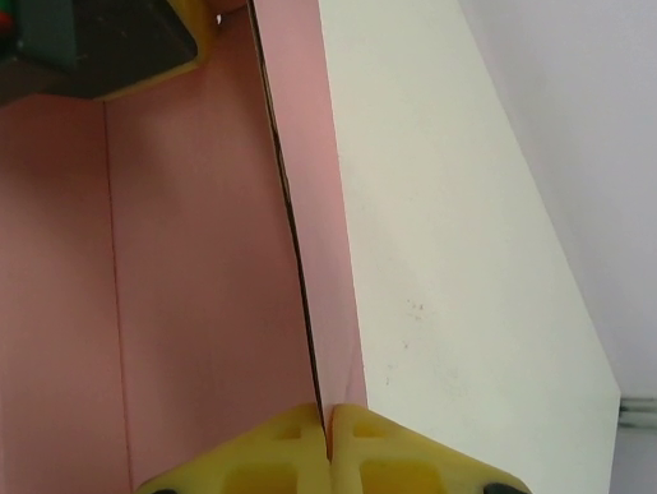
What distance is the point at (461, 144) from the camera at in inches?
15.9 inches
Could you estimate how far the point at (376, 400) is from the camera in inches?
10.8 inches
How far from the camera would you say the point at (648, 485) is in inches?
22.2 inches
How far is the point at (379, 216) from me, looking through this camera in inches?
12.0 inches
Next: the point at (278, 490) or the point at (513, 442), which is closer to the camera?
the point at (278, 490)
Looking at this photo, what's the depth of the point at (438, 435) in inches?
12.2 inches
